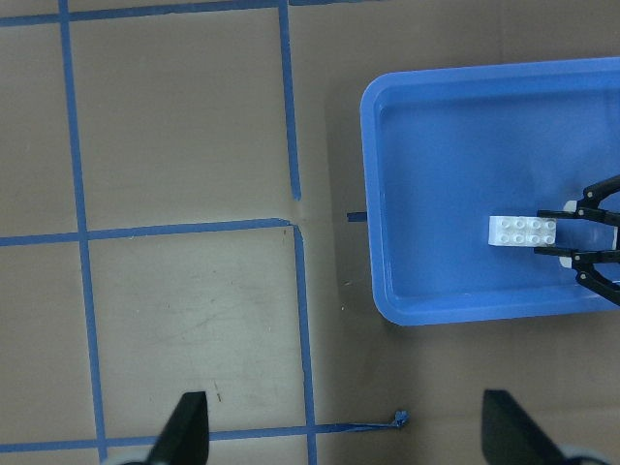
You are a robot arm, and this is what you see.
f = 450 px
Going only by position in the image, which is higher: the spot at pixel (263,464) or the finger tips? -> the finger tips
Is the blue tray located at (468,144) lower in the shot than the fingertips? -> no
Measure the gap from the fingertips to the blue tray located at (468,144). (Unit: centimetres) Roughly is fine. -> 40 cm
